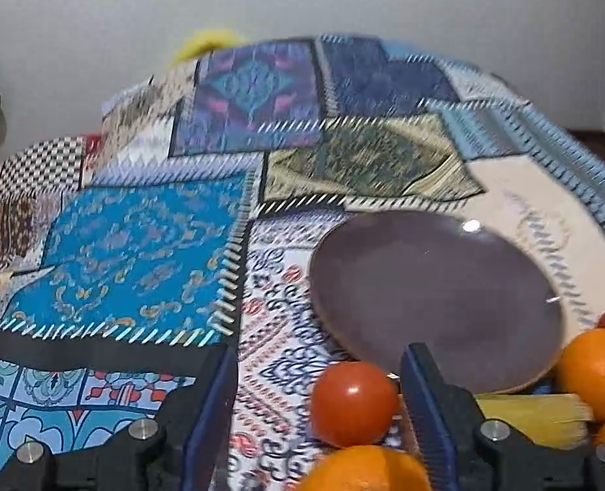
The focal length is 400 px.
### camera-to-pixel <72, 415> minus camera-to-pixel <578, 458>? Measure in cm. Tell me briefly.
Around 14.3 centimeters, I think.

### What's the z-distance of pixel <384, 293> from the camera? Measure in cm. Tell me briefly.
Depth: 28.3 centimeters.

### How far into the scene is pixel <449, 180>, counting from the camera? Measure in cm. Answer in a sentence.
It's 42.8 centimeters away.

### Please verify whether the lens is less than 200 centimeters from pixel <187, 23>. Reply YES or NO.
YES

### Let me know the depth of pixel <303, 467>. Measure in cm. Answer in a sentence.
I'd estimate 18.3 centimeters.

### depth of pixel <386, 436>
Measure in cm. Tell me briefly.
Looks like 19.6 centimeters.

